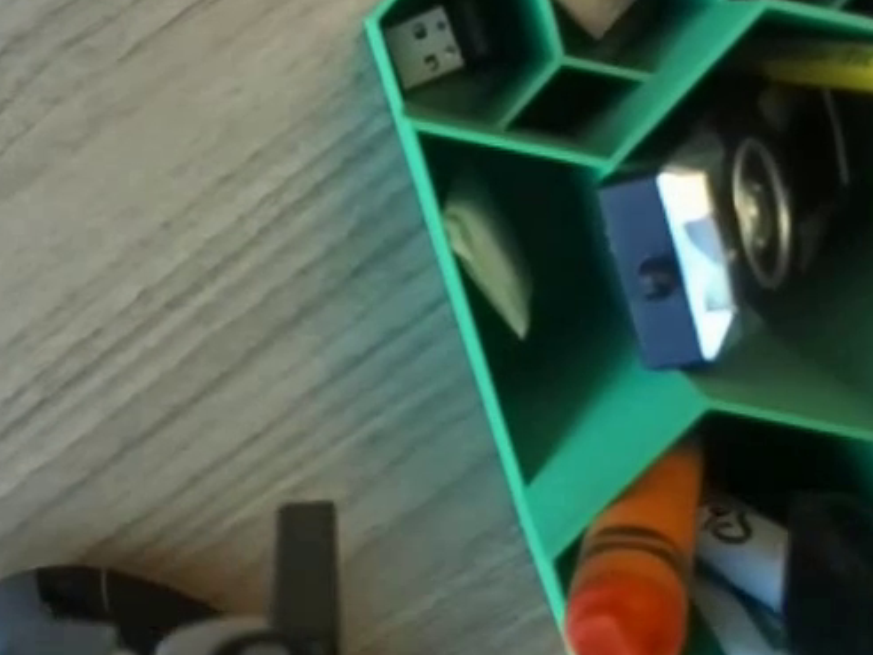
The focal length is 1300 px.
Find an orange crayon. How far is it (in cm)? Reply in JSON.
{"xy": [636, 560], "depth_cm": 15.8}
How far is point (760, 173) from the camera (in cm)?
18.5
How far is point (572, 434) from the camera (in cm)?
18.9
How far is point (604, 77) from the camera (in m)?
0.198
